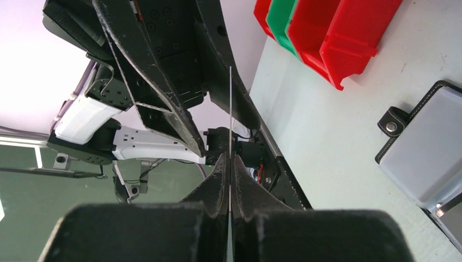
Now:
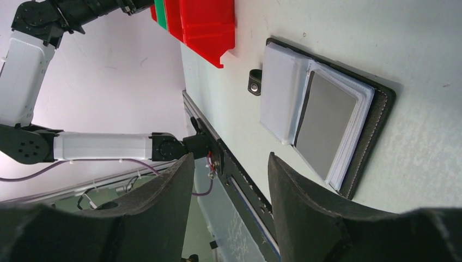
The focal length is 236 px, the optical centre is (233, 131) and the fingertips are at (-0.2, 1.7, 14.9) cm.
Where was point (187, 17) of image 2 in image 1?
[338, 25]
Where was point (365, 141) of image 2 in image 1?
out of view
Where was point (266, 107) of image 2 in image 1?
[401, 154]
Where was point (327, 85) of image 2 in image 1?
out of view
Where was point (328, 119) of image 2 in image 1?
out of view
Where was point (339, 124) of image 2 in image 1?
out of view
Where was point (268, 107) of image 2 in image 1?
[406, 157]
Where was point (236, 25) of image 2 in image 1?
[378, 52]
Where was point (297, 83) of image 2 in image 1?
out of view
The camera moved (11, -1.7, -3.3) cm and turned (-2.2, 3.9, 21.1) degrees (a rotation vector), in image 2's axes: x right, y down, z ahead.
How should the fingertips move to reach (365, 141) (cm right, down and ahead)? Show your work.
In image 1: out of view, so can't triangulate
Depth by eye ~ 16.9 cm
Right of the camera ~ 9.6 cm
Down from the camera ~ 0.8 cm
Offset = (right, down, depth) - fingertips = (9.6, 0.8, 16.9) - (-0.2, 1.7, 14.9) = (9.8, -0.9, 2.0) cm
Between the fingers? no
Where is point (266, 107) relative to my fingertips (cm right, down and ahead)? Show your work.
In image 1: (401, 154)
Lens distortion: small
With the camera's turn undone = (401, 154) rotated by (2.2, -3.9, -21.1) degrees = (374, 88)
Disparity in x = 374 - 266 = 108 px
Pixels from centre = 374 - 233 = 141 px
Depth = (focal length * move right - pixels from centre * move ahead) / disparity = (236 * 11 - 141 * (-3.3)) / 108 = (2596 - (-465.3)) / 108 = 3061.3 / 108 = 28.3 cm
Right of the camera = (x - centre x) * depth / focal length = (266 - 233) * 28.3 / 236 = 4.0 cm
Down from the camera = (y - centre y) * depth / focal length = (107 - 131) * 28.3 / 236 = -2.9 cm
Offset = (right, down, depth) - fingertips = (4.0, -2.9, 28.3) - (-0.2, 1.7, 14.9) = (4.2, -4.6, 13.4) cm
Between the fingers? no
